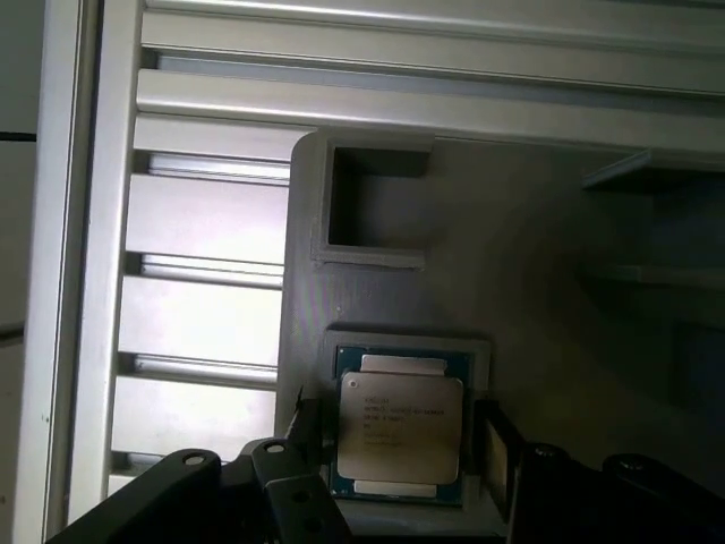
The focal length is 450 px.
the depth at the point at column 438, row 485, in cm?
15.6 cm

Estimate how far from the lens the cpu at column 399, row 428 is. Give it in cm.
15.4 cm

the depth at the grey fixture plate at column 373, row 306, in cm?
16.6 cm

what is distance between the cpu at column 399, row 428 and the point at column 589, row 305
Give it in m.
0.084 m

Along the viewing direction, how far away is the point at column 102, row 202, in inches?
6.8 in

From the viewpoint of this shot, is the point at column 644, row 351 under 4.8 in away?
nope

